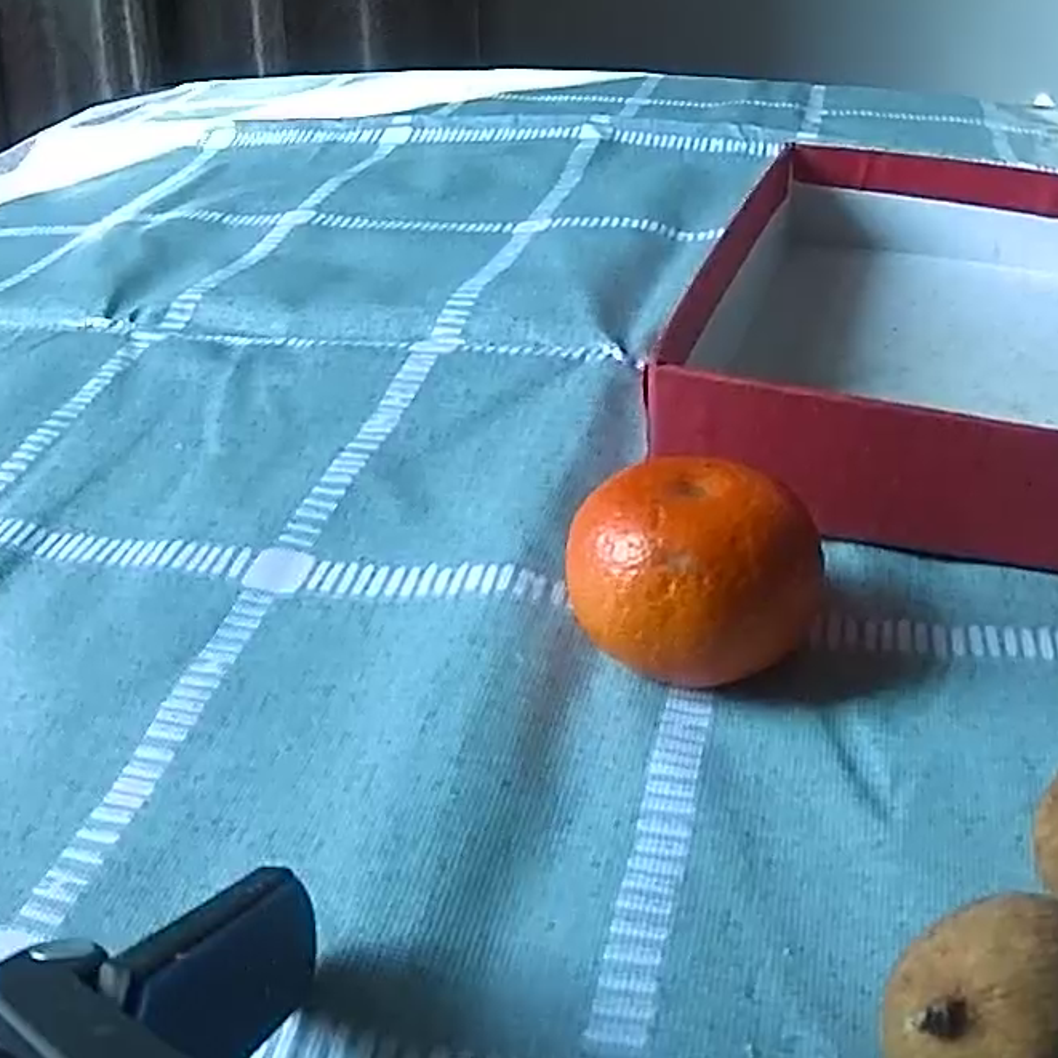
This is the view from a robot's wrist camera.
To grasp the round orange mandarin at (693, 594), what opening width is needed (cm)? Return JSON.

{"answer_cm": 4.4}

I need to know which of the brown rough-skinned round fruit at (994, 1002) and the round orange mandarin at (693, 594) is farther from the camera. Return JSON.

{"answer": "round orange mandarin"}

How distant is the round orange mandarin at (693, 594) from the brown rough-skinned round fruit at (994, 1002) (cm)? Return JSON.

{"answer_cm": 8.7}

